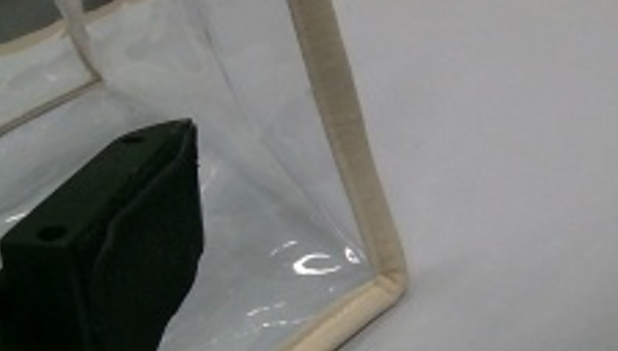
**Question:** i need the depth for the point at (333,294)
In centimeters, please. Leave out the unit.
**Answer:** 18.7

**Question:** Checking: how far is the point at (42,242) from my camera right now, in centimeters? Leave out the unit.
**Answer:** 7.2

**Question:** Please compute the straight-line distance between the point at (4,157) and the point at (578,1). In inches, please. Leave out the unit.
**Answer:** 12.2

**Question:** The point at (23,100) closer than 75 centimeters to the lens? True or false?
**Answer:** True

